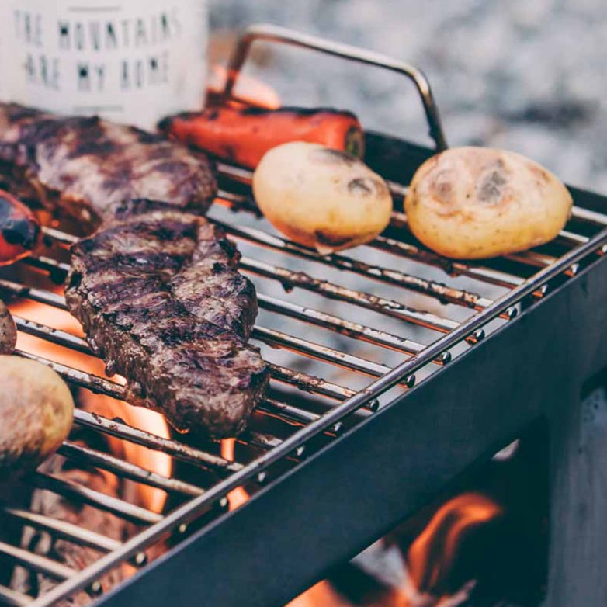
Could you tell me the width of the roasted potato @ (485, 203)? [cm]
about 5.5 centimetres
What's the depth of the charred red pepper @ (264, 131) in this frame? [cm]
about 88.5 centimetres
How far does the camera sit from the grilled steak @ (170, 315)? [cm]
about 69.7 centimetres
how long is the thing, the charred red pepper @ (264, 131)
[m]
about 0.114 metres
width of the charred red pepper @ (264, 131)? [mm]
about 32 millimetres
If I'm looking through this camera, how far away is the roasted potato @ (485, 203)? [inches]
about 31.1 inches
